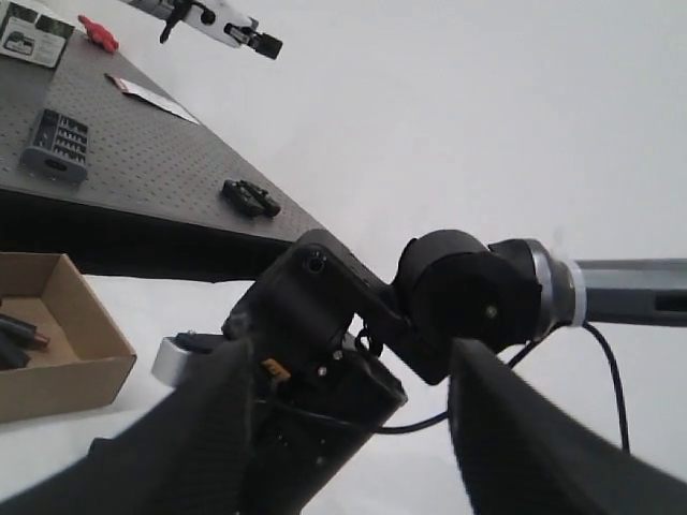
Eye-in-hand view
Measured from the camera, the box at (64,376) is 0.38 metres away.
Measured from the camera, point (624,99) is 0.77 metres away.
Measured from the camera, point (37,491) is 0.06 metres away.
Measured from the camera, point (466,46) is 0.91 metres away.
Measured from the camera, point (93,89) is 1.01 metres away.
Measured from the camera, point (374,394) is 0.26 metres away.
